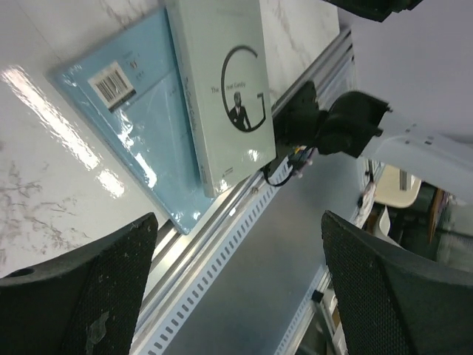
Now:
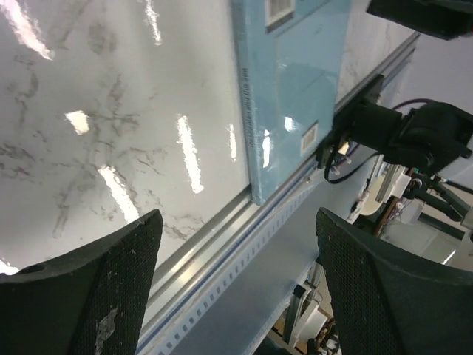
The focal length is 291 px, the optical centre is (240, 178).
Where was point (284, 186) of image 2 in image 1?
[228, 200]
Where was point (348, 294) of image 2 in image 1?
on the gripper
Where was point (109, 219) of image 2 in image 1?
[42, 253]
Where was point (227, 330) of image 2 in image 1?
[227, 341]
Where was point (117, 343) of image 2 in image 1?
on the gripper
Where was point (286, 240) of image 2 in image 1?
[264, 248]
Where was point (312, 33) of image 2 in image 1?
[178, 84]
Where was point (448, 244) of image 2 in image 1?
out of view
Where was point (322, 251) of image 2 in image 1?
on the gripper
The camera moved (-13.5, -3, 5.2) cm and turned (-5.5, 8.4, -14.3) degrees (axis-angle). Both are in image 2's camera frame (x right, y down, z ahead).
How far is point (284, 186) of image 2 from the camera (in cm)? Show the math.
Match in image 1: (228, 200)
Lens distortion: small
With the camera's turn undone = (228, 200) rotated by (5.5, -8.4, 14.3) degrees = (183, 163)
Shift in x = 183 - 284 = -101 px
Pixels from centre = 183 - 240 = -57 px
Depth = (focal length * move right - pixels from centre * move ahead) / shift = (291 * (-13.5) - (-57) * 5.2) / (-101) = (-3928.5 - (-296.4)) / (-101) = -3632.1 / (-101) = 36.0 cm
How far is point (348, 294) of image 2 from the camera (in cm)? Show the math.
Match in image 1: it moves with the camera, so can't triangulate
Depth by eye: about 10.5 cm
